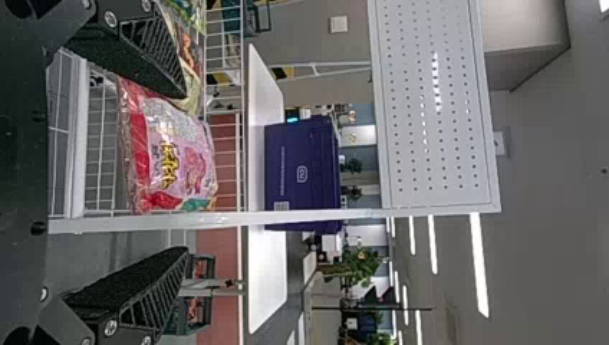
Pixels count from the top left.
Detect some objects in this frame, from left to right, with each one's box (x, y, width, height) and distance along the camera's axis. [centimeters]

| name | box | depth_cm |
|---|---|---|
| pink snack bag | [119, 79, 99, 134] | 40.4 |
| dark blue box | [264, 116, 78, 118] | 141.3 |
| green potted plant | [317, 249, 66, 39] | 867.6 |
| green potted plant | [342, 185, 20, 16] | 1411.0 |
| white perforated metal panel | [369, 0, 131, 214] | 53.2 |

